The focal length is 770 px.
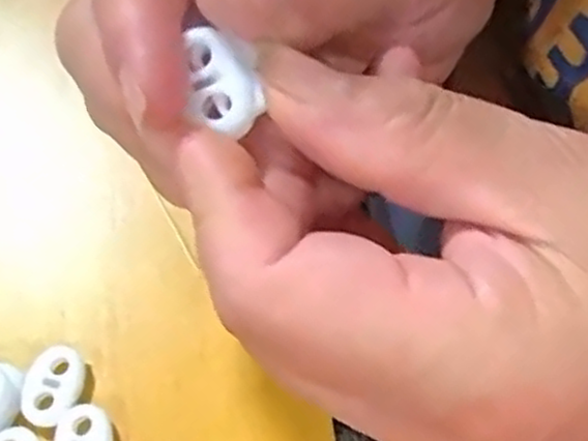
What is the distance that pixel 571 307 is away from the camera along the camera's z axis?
11.7 cm

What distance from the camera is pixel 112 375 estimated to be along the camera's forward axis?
0.220 meters

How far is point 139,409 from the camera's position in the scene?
8.41 inches

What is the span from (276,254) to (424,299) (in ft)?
0.078

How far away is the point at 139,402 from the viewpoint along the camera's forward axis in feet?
0.706

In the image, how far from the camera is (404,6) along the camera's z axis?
16.5 cm

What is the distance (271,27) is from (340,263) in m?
0.048

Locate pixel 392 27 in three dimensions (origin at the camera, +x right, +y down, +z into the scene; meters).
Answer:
(0.021, -0.042, 0.166)

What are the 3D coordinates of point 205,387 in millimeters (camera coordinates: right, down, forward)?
(-25, 47, 217)

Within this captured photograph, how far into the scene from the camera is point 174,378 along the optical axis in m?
0.219

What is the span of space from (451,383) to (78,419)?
0.426 feet

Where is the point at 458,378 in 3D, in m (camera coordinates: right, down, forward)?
(0.024, 0.023, 0.112)

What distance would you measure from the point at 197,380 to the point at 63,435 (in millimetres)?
39

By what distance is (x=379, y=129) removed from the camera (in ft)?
0.424

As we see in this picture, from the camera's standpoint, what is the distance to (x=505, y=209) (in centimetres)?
12.7

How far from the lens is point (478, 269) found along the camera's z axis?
0.122 metres
